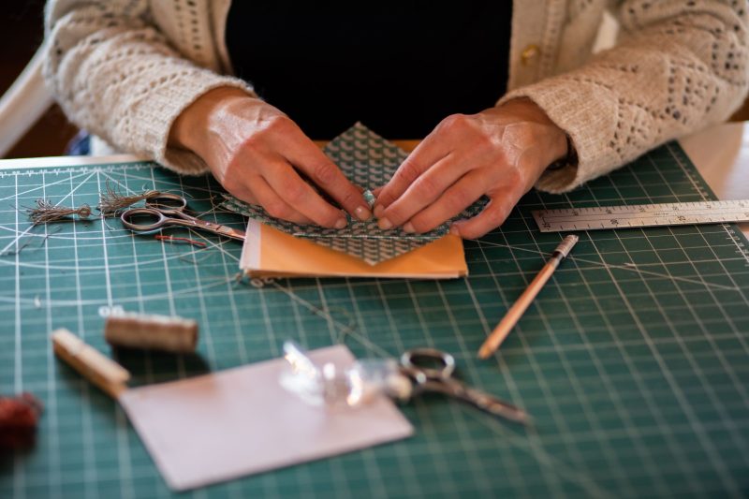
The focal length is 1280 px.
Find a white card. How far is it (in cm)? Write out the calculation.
Position in the image: (249, 424)
Edge pixels: (137, 430), (401, 416)
Span in the image = sqrt((401 - 137)**2 + (430 - 416)**2) = 264 px
Physical span ~ 17.3 cm
Distance from the camera = focal length * physical span / span in the image = 1280 * 17.3 / 264 = 83.9 cm
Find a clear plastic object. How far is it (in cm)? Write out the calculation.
Position in the image: (343, 380)
Edge pixels: (281, 374), (413, 387)
Span in the image = sqrt((413 - 281)**2 + (387 - 374)**2) = 133 px
Physical span ~ 8.9 cm
Distance from the camera = focal length * physical span / span in the image = 1280 * 8.9 / 133 = 85.7 cm
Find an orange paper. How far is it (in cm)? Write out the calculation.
Position in the image: (337, 263)
Edge pixels: (242, 254), (466, 267)
Span in the image = sqrt((466 - 242)**2 + (267 - 254)**2) = 224 px
Physical span ~ 17.2 cm
Distance from the camera = focal length * physical span / span in the image = 1280 * 17.2 / 224 = 98.3 cm
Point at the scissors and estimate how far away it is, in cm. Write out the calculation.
Position in the image: (444, 382)
Edge pixels: (401, 356), (527, 422)
Span in the image = sqrt((527 - 401)**2 + (422 - 356)**2) = 142 px
Physical span ~ 9.7 cm
Distance from the camera = focal length * physical span / span in the image = 1280 * 9.7 / 142 = 87.4 cm
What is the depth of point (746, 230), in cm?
105.0
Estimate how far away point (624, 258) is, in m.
1.006
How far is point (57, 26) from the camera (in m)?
1.142
